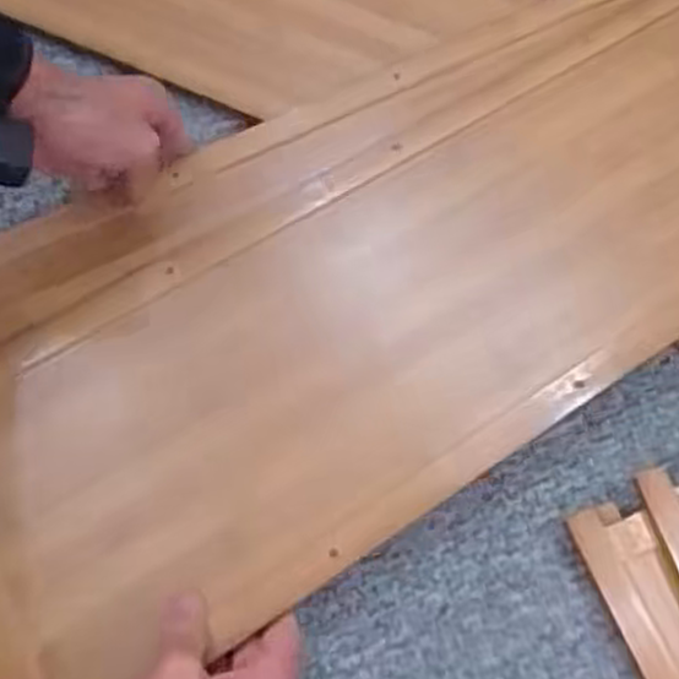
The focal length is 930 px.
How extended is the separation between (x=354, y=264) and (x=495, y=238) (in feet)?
0.324

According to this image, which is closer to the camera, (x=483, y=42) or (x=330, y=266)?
(x=330, y=266)

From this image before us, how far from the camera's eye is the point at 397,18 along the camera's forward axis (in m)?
0.709

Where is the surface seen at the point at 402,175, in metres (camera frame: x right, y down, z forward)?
(0.045, -0.117, 0.652)

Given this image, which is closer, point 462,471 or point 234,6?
point 462,471

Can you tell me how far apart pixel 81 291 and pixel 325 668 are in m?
0.277

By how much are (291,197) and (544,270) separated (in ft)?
0.594

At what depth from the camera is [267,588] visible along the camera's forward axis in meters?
0.558

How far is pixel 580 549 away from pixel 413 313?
17.2 centimetres

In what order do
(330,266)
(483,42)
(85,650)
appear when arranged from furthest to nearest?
(483,42) → (330,266) → (85,650)

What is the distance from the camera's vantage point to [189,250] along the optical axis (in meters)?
0.634

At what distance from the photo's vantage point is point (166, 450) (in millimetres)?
596

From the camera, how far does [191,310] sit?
0.627m

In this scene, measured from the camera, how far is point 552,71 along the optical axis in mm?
686

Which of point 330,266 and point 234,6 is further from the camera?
point 234,6

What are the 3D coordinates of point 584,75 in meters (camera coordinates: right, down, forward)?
(0.188, -0.201, 0.686)

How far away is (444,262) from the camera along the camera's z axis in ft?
2.069

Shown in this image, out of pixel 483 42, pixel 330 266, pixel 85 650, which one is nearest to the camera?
pixel 85 650

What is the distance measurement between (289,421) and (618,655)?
0.235 meters

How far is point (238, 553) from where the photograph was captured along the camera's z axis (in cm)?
56.8

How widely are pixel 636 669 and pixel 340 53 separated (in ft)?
1.511

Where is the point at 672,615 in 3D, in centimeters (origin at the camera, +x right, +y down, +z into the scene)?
(19.3, 15.5, 57.6)

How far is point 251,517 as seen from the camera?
57.6 centimetres
